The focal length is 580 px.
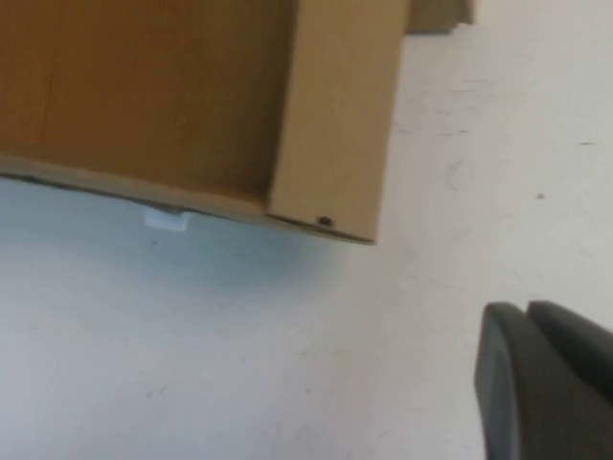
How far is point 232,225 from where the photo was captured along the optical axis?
0.468 m

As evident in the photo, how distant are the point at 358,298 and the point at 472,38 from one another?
0.225 meters

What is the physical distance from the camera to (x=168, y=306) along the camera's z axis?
459 mm

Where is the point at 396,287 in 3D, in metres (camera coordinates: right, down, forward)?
(0.067, 0.031, 0.396)

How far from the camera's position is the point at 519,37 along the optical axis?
17.32 inches

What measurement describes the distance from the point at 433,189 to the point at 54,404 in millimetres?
339

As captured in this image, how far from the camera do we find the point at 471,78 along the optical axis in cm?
44.1

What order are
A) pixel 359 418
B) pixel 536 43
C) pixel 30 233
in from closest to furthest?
1. pixel 359 418
2. pixel 536 43
3. pixel 30 233

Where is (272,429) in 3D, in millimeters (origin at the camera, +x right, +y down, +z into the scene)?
(-17, 126, 389)

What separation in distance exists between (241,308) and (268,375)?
0.057 m

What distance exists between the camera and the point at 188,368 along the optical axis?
43.1 cm

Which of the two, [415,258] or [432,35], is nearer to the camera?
[415,258]

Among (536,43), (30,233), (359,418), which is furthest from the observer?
(30,233)

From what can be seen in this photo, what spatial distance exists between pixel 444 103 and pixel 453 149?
4.2 cm

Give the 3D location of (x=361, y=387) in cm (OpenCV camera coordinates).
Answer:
(4.2, 9.5, 37.8)

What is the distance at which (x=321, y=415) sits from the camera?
38.1cm

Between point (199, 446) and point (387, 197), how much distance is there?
0.221m

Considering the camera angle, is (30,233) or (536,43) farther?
(30,233)

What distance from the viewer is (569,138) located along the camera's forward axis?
394mm

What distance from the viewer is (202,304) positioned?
0.448 meters

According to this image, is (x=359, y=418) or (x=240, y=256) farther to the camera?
(x=240, y=256)

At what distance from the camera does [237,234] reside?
46.2 cm

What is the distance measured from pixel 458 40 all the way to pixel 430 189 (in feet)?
0.434
